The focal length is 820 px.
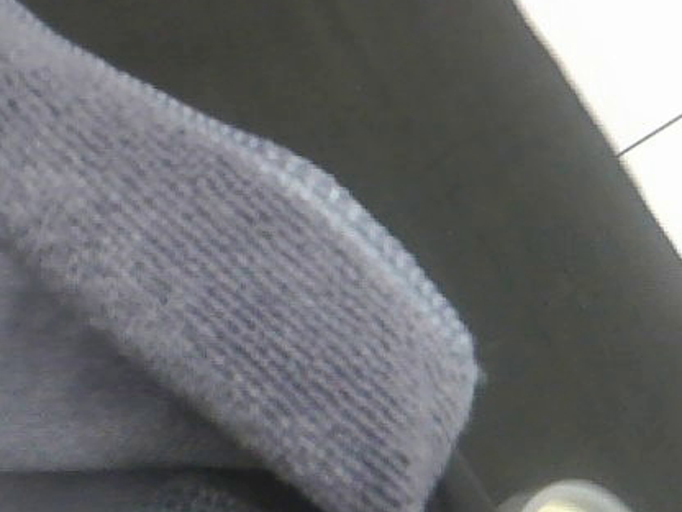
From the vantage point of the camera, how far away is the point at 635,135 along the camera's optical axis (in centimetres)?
86.2

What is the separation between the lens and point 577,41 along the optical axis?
85.2 cm

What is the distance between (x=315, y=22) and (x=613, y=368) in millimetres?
382

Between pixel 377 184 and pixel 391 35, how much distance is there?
16.0cm

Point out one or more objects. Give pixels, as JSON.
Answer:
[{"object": "towel", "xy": [199, 289]}]

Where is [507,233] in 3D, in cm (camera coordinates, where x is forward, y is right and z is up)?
(68.2, 14.0, 1.9)

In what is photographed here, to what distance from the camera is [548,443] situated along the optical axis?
23.86 inches

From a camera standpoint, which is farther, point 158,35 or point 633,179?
point 633,179

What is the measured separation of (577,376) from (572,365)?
0.01 metres

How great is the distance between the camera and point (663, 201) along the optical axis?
0.88 metres

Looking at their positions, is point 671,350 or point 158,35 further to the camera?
point 671,350

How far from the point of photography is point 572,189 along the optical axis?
0.78 meters

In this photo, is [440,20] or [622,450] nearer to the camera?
[622,450]

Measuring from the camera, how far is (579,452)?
624 millimetres

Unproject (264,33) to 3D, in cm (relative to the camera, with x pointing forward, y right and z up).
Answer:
(60.2, -5.4, 16.0)

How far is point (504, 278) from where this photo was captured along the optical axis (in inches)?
25.78

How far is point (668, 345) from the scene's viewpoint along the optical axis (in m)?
0.77

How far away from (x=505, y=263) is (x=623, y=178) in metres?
0.26
